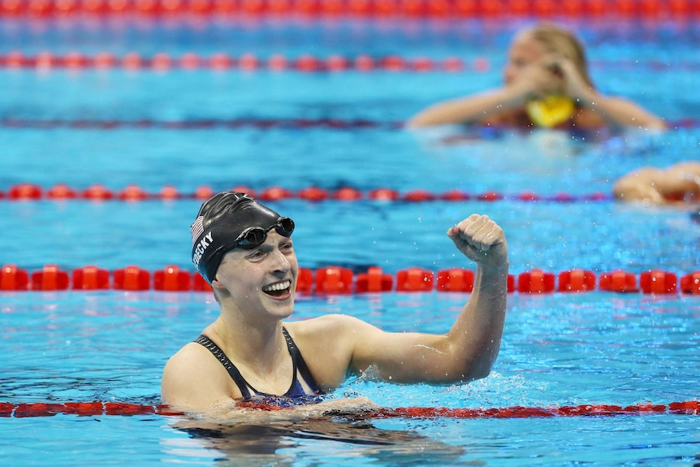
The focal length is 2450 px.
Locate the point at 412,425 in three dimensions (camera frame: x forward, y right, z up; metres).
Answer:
(6.80, 0.17, -0.53)

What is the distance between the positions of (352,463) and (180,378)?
0.55 m

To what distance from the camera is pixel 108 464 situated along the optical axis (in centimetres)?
638

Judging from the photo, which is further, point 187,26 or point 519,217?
point 187,26

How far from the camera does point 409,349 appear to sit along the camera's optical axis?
6.91 m

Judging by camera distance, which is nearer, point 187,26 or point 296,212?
point 296,212

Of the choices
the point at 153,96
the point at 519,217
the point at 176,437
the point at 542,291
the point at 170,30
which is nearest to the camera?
the point at 176,437

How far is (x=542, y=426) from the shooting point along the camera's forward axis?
7.01 m

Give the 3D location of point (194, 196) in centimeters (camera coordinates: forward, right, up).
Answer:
(1368, -87, 20)

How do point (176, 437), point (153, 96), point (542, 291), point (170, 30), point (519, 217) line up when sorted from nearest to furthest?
point (176, 437), point (542, 291), point (519, 217), point (153, 96), point (170, 30)

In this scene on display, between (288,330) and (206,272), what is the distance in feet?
1.44

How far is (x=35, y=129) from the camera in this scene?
16906mm

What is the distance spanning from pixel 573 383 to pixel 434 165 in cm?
717

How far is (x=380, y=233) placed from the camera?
1235 cm

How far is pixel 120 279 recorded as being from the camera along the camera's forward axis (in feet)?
35.1

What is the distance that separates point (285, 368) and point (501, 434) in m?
0.64

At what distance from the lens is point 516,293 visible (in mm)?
10516

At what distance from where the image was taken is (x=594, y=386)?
793 centimetres

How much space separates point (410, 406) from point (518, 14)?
17.6 metres

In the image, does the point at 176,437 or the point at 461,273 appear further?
the point at 461,273

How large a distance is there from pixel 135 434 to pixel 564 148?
932 centimetres

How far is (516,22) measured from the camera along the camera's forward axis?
2419cm

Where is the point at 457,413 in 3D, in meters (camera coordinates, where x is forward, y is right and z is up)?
(7.14, 0.31, -0.53)
